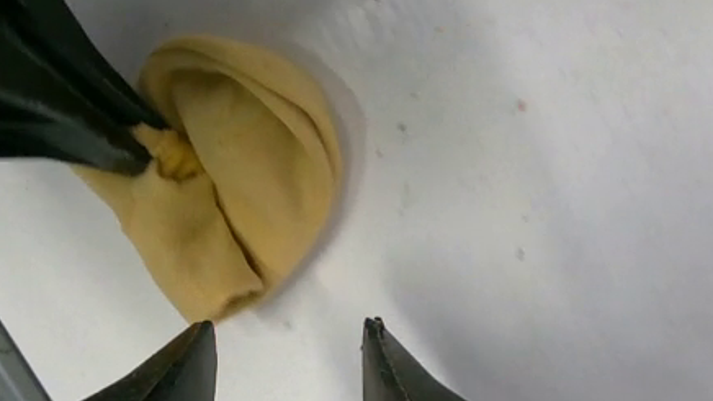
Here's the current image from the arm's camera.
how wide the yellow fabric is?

Approx. 7.4 centimeters.

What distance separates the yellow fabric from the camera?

Approx. 19.4 centimeters.

